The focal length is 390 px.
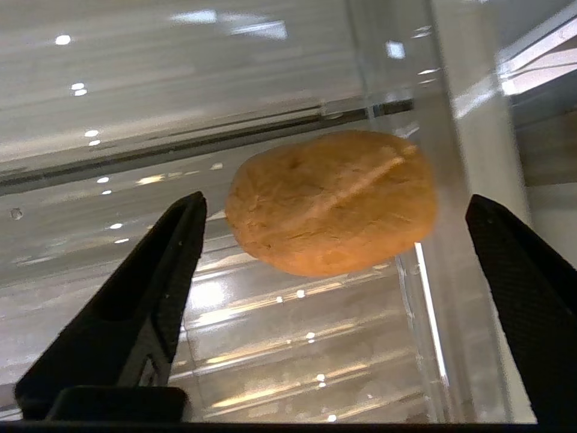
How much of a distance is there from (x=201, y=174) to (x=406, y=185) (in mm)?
130

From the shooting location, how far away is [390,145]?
139 mm

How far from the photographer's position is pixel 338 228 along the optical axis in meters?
0.136

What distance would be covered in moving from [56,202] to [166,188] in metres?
0.061

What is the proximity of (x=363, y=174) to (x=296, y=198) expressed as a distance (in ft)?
0.083

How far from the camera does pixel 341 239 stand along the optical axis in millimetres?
137

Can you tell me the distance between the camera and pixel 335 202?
135 millimetres

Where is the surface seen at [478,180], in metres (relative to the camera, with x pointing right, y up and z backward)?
(0.078, 0.015, -0.154)

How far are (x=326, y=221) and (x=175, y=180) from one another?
4.81 inches

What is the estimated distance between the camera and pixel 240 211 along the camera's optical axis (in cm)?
14.8

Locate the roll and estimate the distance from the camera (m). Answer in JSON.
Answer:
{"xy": [332, 202], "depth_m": 0.135}

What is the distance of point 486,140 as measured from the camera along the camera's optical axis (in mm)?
153

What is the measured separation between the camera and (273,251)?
0.473ft

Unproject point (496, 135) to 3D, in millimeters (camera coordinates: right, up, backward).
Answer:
(85, 33, -153)

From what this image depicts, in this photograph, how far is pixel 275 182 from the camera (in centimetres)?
14.1
